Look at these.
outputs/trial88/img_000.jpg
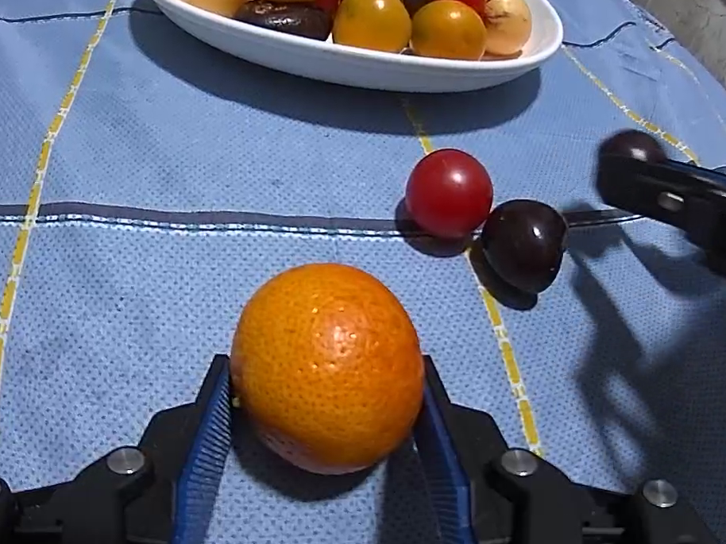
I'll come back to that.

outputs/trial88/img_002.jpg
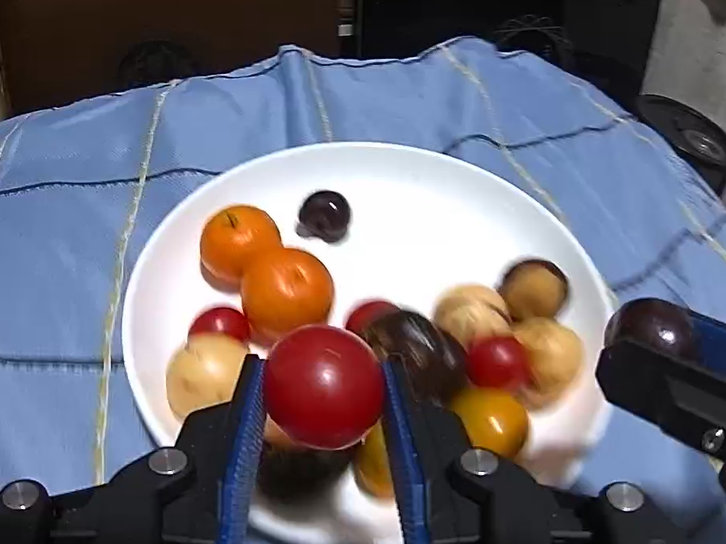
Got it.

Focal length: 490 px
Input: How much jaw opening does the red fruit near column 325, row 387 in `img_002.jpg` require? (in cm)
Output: 2.8 centimetres
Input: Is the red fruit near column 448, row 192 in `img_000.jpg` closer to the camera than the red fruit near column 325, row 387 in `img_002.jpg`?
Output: no
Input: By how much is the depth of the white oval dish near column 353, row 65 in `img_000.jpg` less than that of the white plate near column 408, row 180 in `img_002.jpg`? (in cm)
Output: 14.4 centimetres
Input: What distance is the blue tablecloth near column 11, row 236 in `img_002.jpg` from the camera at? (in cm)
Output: 30.9 centimetres
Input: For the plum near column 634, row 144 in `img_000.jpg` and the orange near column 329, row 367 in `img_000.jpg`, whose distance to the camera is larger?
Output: the plum
